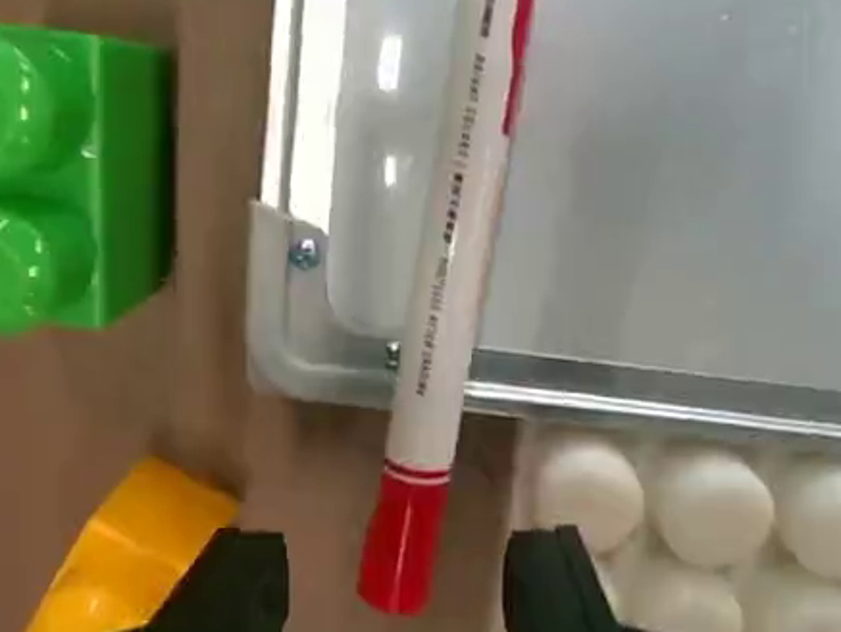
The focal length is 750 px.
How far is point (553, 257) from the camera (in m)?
0.170
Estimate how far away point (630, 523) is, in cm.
17.6
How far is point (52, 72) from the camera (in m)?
0.139
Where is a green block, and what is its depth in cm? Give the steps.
Pixel: (49, 118)
Opposite edges: (39, 30), (45, 324)
Size in the image = sqrt((45 - 39)**2 + (324 - 30)**2) = 294 px
True size ~ 5.8 cm
Distance from the camera = focal length * true size / size in the image = 750 * 5.8 / 294 = 14.8 cm
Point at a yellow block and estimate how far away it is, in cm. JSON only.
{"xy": [143, 538], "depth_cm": 18.4}
